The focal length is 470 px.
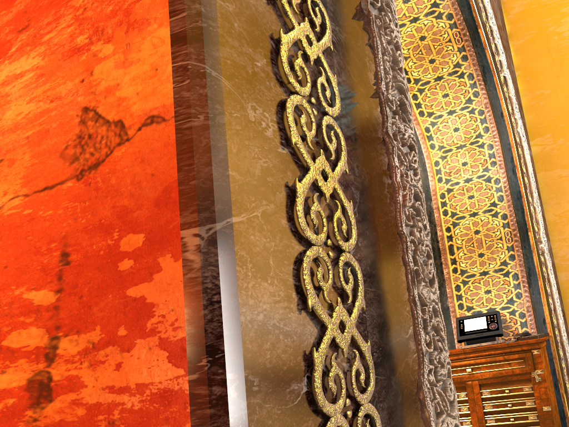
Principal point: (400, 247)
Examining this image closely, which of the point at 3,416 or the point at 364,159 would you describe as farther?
the point at 364,159

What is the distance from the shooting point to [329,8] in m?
1.32

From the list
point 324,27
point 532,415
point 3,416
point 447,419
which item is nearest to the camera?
point 3,416

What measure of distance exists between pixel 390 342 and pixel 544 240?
3884 mm

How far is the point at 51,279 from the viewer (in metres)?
0.87

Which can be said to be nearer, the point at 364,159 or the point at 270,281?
the point at 270,281

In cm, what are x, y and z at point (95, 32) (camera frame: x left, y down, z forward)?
(59, -41, 91)

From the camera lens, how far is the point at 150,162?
0.80 meters

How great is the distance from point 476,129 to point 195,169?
4635 millimetres

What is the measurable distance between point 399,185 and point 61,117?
740mm

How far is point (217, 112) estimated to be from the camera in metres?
0.81

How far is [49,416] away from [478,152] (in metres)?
4.75

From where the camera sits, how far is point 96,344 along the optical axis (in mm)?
797

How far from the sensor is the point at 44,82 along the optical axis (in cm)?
95

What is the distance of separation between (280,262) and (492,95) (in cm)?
449

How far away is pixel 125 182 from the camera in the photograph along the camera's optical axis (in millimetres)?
818

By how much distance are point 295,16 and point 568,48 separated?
684cm

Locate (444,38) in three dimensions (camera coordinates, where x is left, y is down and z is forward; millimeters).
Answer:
(-413, -2021, 4584)

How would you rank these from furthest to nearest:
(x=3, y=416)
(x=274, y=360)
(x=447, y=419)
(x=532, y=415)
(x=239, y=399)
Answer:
(x=532, y=415)
(x=447, y=419)
(x=3, y=416)
(x=274, y=360)
(x=239, y=399)

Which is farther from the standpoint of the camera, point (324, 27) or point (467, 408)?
point (467, 408)

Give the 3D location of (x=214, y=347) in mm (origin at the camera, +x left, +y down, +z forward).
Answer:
(274, 151, 713)

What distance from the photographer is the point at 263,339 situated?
792 mm

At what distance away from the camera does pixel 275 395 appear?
2.60ft
